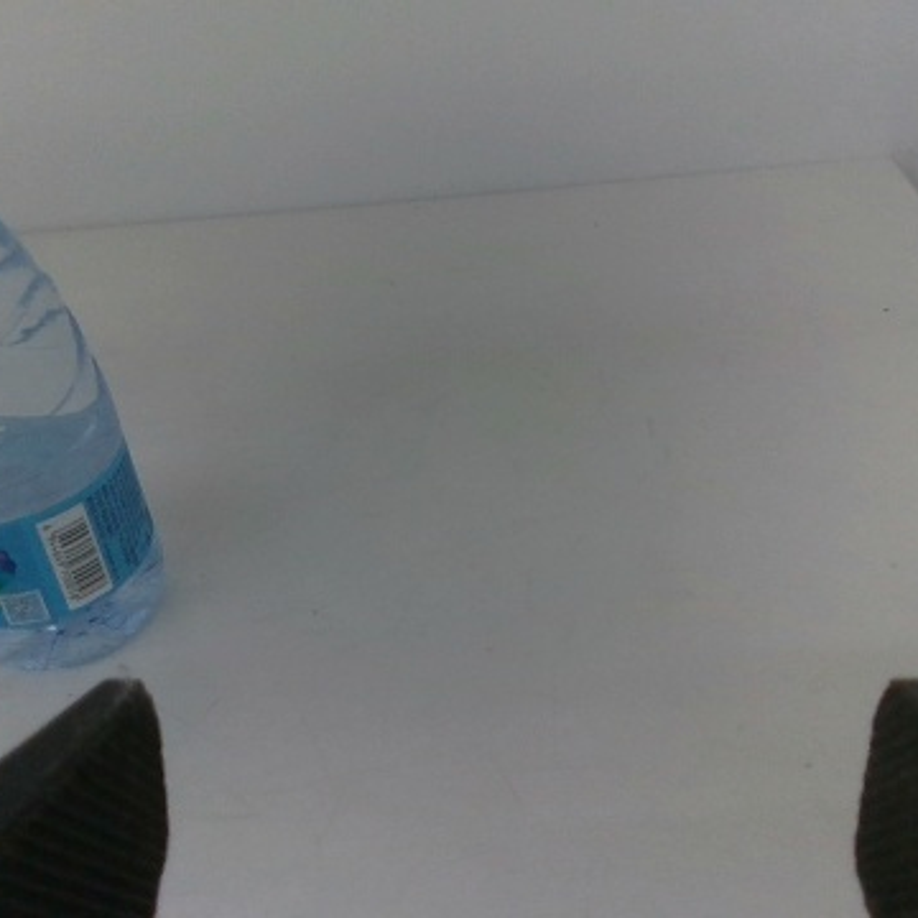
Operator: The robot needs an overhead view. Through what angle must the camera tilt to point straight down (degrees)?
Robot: Approximately 54 degrees
